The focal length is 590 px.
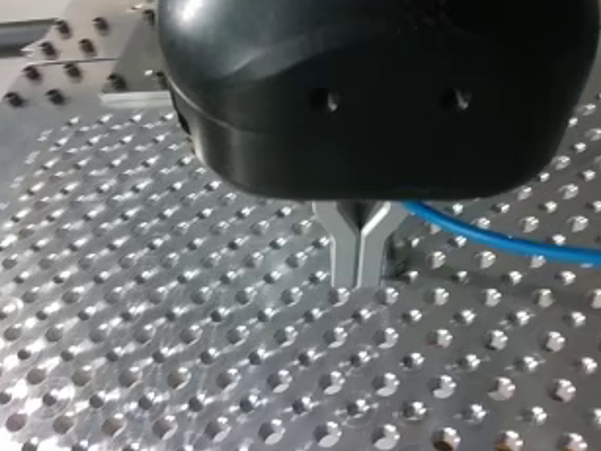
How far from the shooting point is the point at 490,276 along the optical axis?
9.57 inches

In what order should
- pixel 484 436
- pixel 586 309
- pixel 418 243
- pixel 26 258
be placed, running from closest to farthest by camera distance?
1. pixel 484 436
2. pixel 586 309
3. pixel 418 243
4. pixel 26 258

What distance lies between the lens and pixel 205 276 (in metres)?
0.266

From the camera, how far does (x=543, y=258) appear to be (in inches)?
9.59

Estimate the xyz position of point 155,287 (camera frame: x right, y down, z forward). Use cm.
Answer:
(-6.5, 2.8, 26.6)

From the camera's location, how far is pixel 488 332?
0.741 ft

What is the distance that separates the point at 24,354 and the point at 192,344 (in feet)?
0.239

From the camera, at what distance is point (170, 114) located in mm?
357

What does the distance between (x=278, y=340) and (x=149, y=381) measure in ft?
0.174

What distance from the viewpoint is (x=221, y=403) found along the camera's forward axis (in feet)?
0.728

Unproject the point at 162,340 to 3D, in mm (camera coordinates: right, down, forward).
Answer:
(-57, 48, 246)

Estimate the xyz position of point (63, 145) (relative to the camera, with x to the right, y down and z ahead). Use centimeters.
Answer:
(-13.8, -4.6, 35.0)

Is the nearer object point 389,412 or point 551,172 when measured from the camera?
point 389,412

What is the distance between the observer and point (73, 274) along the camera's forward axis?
0.279m

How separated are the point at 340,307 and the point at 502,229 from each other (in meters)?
0.080

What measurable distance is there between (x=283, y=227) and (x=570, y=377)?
5.40 inches

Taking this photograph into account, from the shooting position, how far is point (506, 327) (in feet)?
0.742

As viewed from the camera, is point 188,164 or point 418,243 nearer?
point 418,243

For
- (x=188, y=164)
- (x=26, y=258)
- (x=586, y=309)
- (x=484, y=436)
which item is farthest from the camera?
(x=188, y=164)

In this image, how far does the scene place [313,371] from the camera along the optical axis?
8.88 inches

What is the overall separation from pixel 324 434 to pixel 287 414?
0.052 feet

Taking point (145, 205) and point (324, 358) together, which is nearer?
point (324, 358)

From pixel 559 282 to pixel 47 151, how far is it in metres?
0.282
